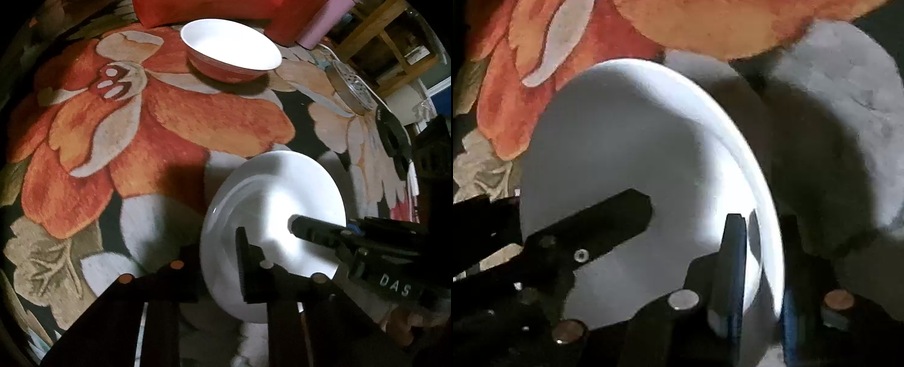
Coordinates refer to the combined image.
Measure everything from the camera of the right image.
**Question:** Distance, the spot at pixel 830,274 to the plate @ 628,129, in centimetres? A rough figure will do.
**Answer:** approximately 10 centimetres

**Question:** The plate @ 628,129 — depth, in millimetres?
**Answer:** approximately 152 millimetres

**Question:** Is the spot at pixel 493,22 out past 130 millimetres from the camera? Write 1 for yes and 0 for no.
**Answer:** 1

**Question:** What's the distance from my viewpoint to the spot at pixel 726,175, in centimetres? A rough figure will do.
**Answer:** approximately 15 centimetres

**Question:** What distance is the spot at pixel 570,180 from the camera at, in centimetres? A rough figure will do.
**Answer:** approximately 16 centimetres

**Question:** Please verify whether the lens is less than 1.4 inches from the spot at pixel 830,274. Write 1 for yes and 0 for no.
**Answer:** 0

